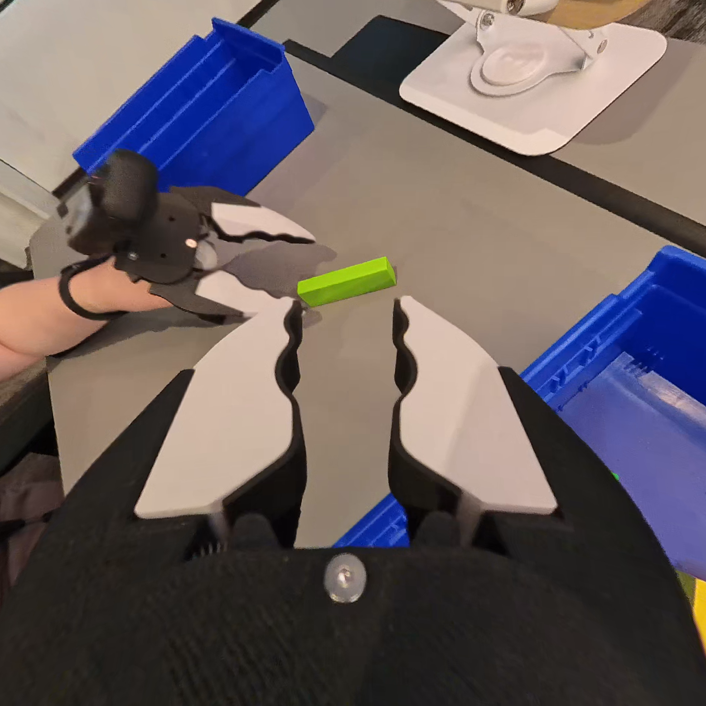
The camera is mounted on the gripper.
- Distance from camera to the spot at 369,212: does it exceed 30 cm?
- yes
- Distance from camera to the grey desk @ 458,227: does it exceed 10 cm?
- yes
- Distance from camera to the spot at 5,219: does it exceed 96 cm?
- yes
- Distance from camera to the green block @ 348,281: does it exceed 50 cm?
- no
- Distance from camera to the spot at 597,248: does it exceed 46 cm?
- no
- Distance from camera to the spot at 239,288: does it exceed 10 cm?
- yes
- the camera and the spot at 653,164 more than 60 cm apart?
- no
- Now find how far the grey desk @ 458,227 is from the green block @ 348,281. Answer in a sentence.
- The distance from the green block @ 348,281 to the grey desk @ 458,227 is 11.6 cm.
